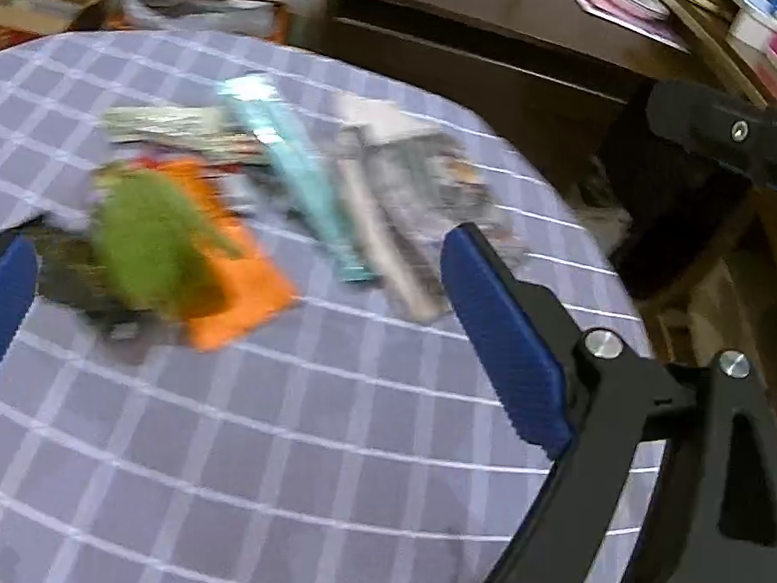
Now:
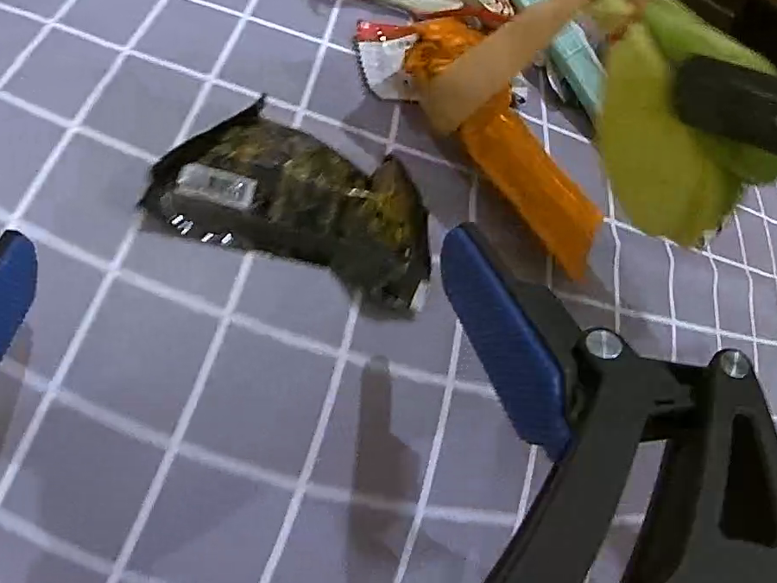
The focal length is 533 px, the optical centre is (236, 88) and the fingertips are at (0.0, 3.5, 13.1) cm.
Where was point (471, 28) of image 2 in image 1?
[212, 168]
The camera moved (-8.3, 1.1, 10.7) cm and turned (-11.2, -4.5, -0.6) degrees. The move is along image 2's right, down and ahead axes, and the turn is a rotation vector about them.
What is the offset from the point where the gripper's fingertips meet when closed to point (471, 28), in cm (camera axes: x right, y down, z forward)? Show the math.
In image 1: (212, 168)
Lens distortion: too large to triangulate
Depth: about 19.8 cm
Right of the camera: about 9.4 cm
Down from the camera: about -2.4 cm
Offset = (right, down, depth) - fingertips = (9.4, -2.4, 19.8) - (0.0, 3.5, 13.1) = (9.4, -5.9, 6.7) cm
Would closing now pinch that exact spot? no
